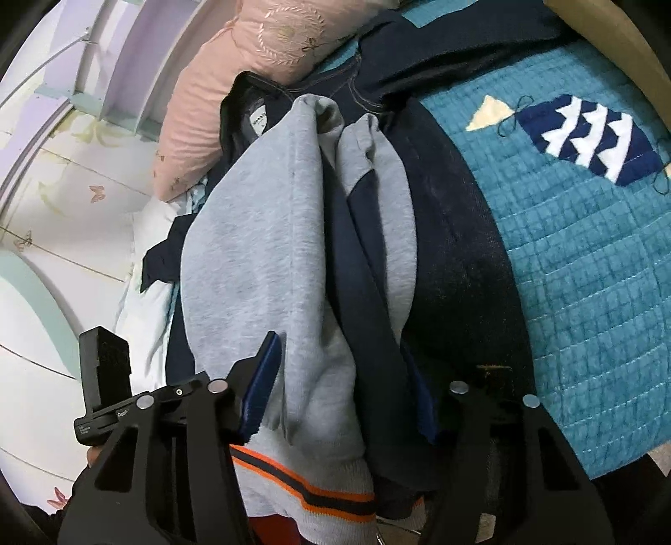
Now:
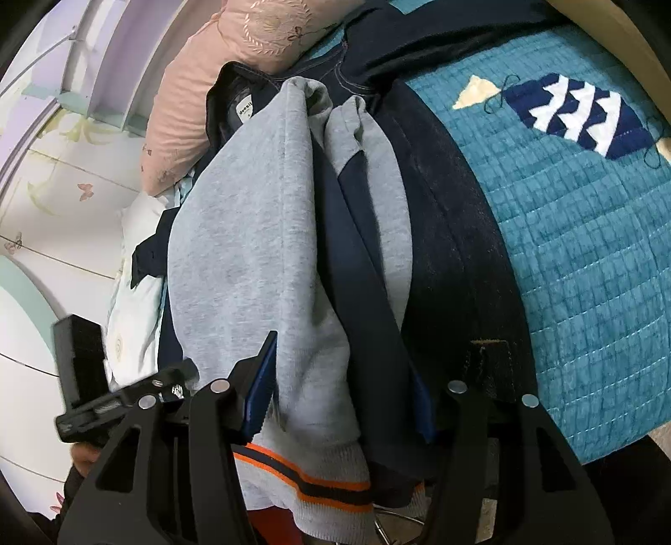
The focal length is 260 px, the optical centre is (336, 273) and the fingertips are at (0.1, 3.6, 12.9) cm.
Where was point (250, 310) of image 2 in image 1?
[256, 325]
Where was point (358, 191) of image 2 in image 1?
[367, 212]
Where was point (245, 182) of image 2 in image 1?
[256, 199]
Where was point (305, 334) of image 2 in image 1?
[314, 355]
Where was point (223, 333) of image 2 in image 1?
[235, 346]
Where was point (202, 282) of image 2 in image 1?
[214, 296]
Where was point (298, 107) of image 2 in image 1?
[309, 126]
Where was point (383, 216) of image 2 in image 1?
[390, 234]
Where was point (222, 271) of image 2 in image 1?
[234, 286]
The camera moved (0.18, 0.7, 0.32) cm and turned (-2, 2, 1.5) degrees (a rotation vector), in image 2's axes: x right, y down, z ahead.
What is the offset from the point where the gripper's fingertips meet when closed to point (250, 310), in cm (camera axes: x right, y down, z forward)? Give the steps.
Same point in image 1: (256, 325)
Lens distortion: too large to triangulate
Depth ≈ 12.8 cm
Right of the camera ≈ -4.4 cm
Down from the camera ≈ 1.9 cm
Offset = (right, down, depth) − fingertips = (-4.4, 1.9, 12.8) − (0.1, 3.6, 12.9) = (-4.5, -1.7, -0.1) cm
Is that point where the fingertips would close? maybe
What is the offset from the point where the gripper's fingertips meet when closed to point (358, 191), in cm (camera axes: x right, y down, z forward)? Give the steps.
Same point in image 1: (367, 212)
Lens distortion: too large to triangulate
Depth ≈ 13.6 cm
Right of the camera ≈ 1.2 cm
Down from the camera ≈ -4.5 cm
Offset = (right, down, depth) − fingertips = (1.2, -4.5, 13.6) − (0.1, 3.6, 12.9) = (1.1, -8.1, 0.7) cm
Is that point where the fingertips would close? no
